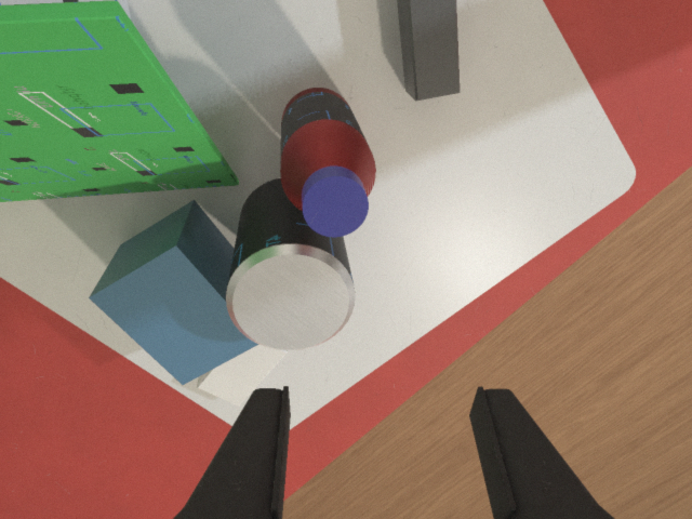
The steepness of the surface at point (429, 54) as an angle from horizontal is 0 deg.
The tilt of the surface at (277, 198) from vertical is 0 deg.
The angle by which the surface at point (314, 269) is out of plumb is 90 deg.
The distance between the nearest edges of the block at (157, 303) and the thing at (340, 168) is 3.1 inches.
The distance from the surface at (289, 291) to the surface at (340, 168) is 3.3 inches.
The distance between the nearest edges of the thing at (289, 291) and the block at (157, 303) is 0.4 inches.
